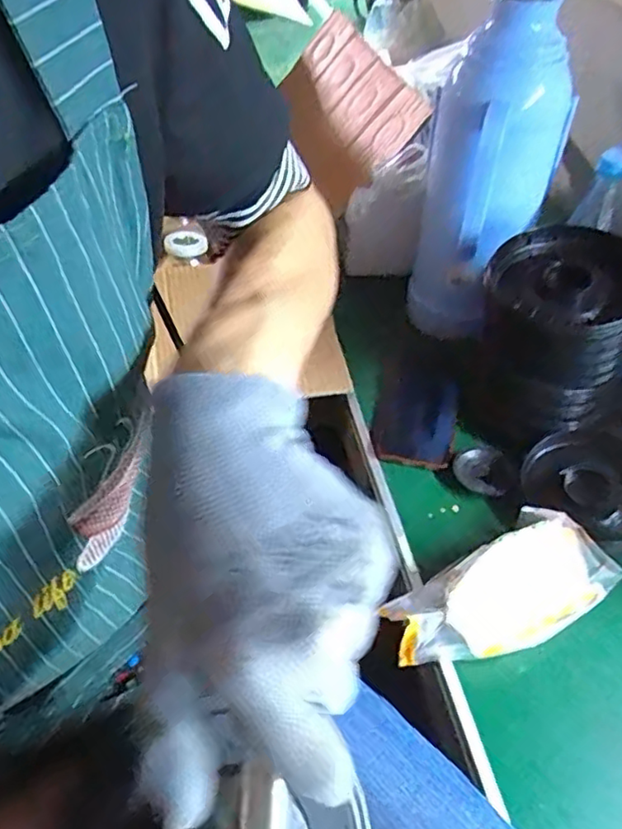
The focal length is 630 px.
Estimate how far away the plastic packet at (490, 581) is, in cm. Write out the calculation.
Opposite edges: (399, 666), (589, 536)
Real span ≈ 19.0 cm
Span in the image = √((589 − 399)² + (666 − 536)²) = 230 px
Distance from the camera = focal length × real span / span in the image = 630 × 19.0 / 230 = 52.0 cm
